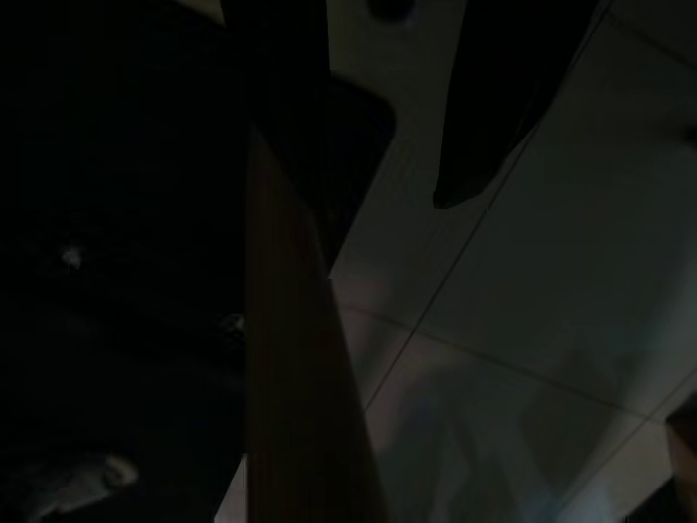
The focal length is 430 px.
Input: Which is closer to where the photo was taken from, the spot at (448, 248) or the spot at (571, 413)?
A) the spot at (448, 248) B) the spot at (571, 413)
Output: A) the spot at (448, 248)
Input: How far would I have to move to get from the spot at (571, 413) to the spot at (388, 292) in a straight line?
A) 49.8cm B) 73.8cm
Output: A) 49.8cm
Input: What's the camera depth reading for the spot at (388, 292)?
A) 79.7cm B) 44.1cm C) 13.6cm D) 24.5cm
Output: A) 79.7cm
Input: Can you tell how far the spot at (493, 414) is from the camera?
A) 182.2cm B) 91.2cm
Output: B) 91.2cm
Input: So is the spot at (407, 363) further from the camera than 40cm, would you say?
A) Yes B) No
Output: A) Yes
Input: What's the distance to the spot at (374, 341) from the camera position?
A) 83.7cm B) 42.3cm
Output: A) 83.7cm
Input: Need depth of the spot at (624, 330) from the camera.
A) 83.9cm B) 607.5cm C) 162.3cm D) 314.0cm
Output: A) 83.9cm
